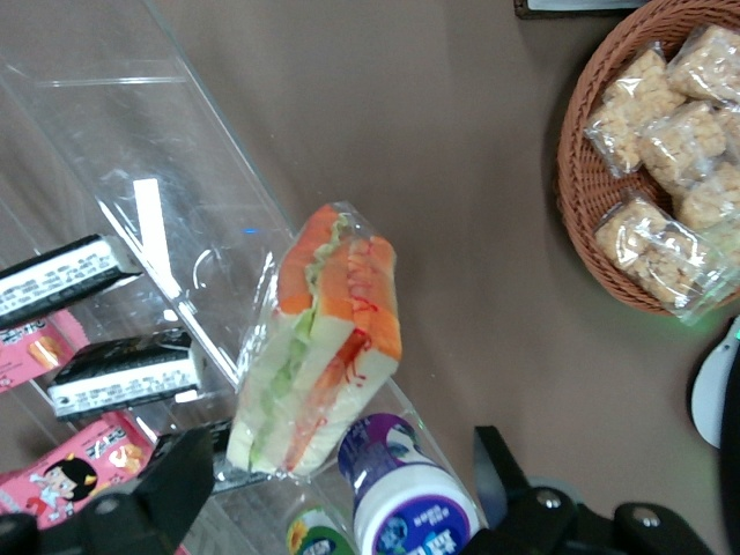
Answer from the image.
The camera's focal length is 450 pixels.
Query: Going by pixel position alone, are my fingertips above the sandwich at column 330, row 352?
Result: No.
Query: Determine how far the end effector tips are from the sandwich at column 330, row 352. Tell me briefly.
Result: The sandwich at column 330, row 352 sits 28 millimetres from the gripper's fingertips.
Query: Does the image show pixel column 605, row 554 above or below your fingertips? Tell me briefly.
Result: In the image, pixel column 605, row 554 is below the fingertips.
